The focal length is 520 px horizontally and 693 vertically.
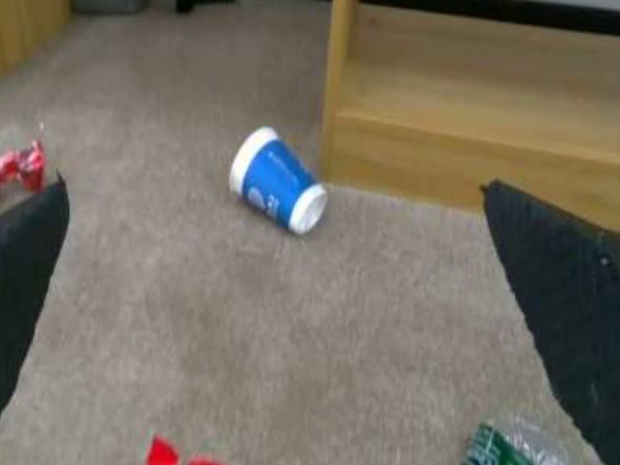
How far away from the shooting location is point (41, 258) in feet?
0.353

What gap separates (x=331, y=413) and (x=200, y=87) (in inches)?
23.66

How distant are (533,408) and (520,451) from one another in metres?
0.058

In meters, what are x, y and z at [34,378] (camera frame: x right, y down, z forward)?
(-0.290, 0.117, 0.510)

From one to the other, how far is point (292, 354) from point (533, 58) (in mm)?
613

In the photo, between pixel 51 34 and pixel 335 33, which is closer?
pixel 335 33

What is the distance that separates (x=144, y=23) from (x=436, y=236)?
2.595 feet

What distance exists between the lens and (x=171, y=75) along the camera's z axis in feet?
3.218

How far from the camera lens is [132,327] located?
570 mm

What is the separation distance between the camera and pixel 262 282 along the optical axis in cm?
63.8

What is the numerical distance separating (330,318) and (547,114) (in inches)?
16.22

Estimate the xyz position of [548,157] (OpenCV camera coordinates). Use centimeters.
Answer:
(30.7, -7.4, 71.6)

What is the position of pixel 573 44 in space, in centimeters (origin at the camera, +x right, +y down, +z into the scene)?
(46.2, -25.2, 97.0)

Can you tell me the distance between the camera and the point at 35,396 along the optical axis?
1.634ft

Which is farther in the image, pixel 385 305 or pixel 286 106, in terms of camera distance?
pixel 286 106

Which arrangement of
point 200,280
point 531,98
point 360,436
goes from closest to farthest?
1. point 360,436
2. point 200,280
3. point 531,98

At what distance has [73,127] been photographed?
831 mm

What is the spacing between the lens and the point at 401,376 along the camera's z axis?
1.867 ft

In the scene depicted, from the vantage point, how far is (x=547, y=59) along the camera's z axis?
0.912 m

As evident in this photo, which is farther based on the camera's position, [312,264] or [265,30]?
[265,30]

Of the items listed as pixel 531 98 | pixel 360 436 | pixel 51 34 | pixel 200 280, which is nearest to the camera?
pixel 360 436

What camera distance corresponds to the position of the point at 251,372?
0.550m

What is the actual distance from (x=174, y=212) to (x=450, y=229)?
0.383 meters
